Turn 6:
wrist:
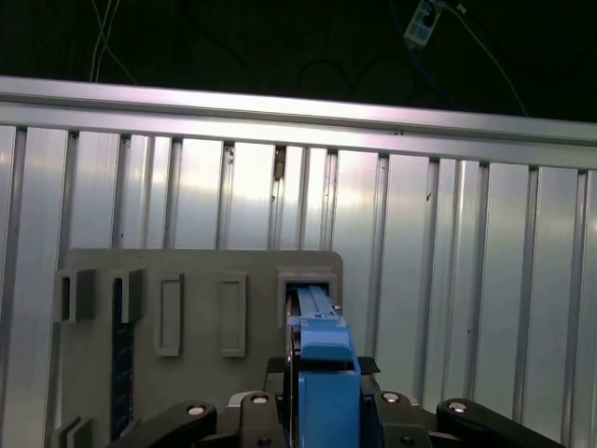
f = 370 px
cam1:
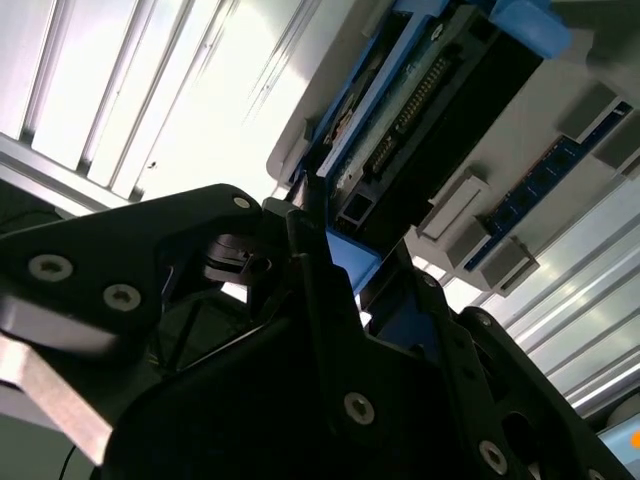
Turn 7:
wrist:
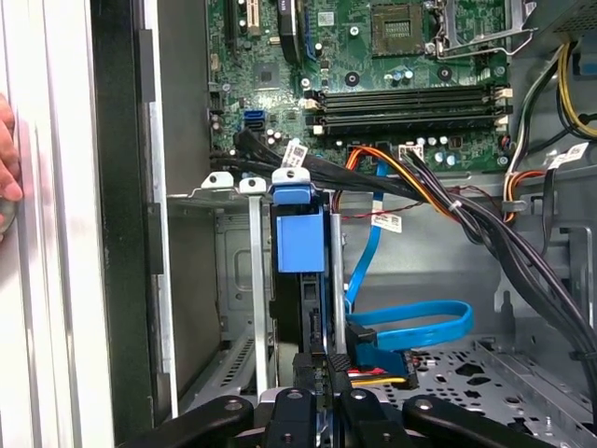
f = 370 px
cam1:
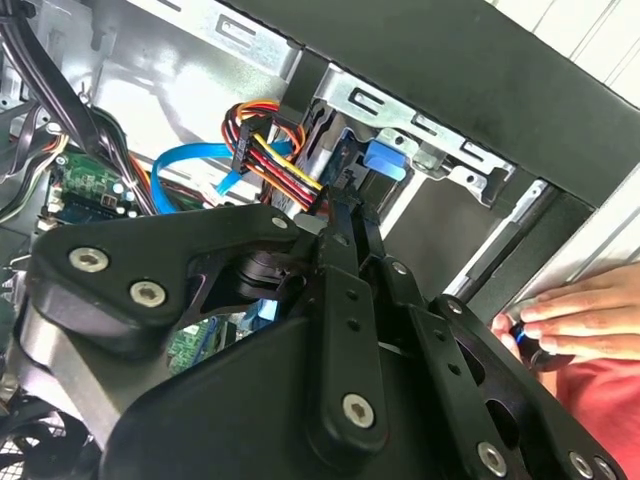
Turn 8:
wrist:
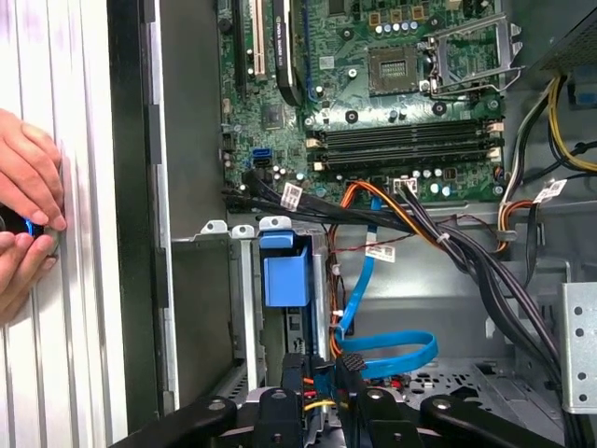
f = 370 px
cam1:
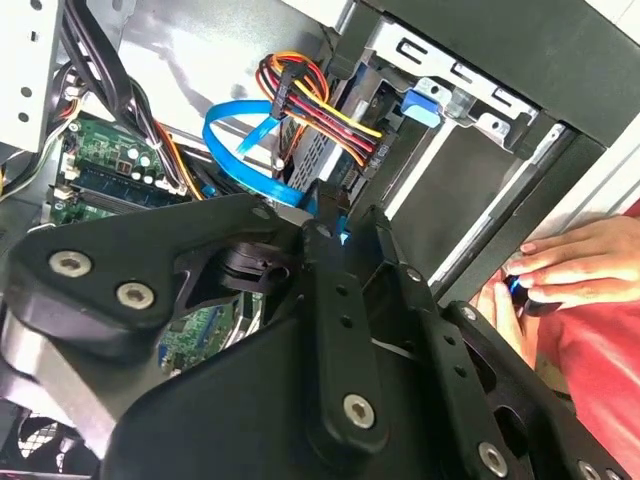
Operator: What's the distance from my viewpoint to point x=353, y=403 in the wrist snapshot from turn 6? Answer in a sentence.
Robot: The distance from the camera to point x=353, y=403 in the wrist snapshot from turn 6 is 4.9 in.
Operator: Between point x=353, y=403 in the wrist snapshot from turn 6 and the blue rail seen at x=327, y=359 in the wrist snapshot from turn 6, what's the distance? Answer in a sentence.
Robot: Measured in 3D, the distance from point x=353, y=403 in the wrist snapshot from turn 6 to the blue rail seen at x=327, y=359 in the wrist snapshot from turn 6 is 0.6 in.
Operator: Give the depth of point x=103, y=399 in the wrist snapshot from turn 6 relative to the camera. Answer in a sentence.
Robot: Point x=103, y=399 in the wrist snapshot from turn 6 is at a depth of 10.6 in.
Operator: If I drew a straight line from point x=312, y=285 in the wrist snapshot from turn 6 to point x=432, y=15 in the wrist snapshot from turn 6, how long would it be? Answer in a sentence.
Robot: The estimated distance from point x=432, y=15 in the wrist snapshot from turn 6 to point x=312, y=285 in the wrist snapshot from turn 6 is 47.3 in.
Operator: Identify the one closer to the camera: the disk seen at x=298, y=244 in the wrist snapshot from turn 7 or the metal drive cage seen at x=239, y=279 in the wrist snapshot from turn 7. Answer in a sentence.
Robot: Measured from the camera, the closer of the disk seen at x=298, y=244 in the wrist snapshot from turn 7 and the metal drive cage seen at x=239, y=279 in the wrist snapshot from turn 7 is the disk.
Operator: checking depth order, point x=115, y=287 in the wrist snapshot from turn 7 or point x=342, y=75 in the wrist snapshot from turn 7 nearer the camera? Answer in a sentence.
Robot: In the comparison between point x=115, y=287 in the wrist snapshot from turn 7 and point x=342, y=75 in the wrist snapshot from turn 7, the closer to the camera is point x=115, y=287 in the wrist snapshot from turn 7.
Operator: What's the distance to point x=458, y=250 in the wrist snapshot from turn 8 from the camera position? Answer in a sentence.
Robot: The z-distance from the camera to point x=458, y=250 in the wrist snapshot from turn 8 is 10.3 in.
